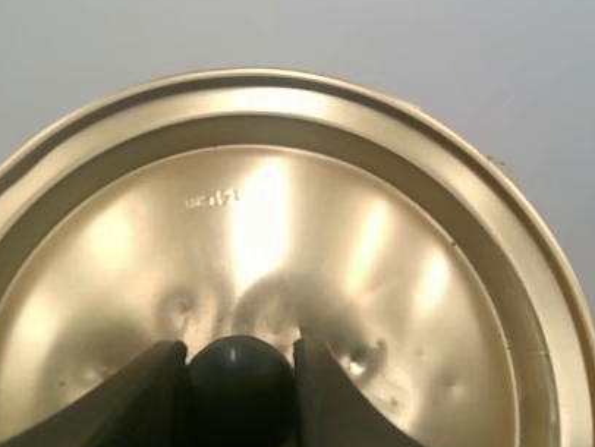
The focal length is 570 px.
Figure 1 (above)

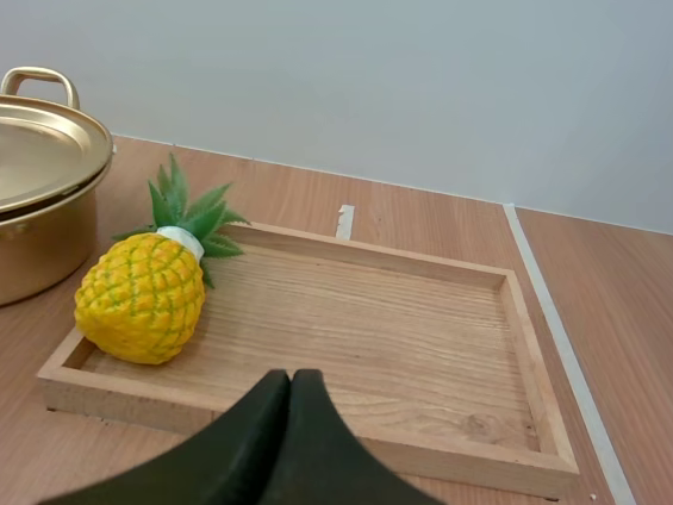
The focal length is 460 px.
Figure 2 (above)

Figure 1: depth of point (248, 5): 0.36 m.
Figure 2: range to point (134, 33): 0.41 m.
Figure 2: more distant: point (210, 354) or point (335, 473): Point (210, 354).
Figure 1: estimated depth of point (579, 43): 0.36 m.
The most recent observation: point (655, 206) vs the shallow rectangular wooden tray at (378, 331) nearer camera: The shallow rectangular wooden tray at (378, 331).
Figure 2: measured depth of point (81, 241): 0.30 m.
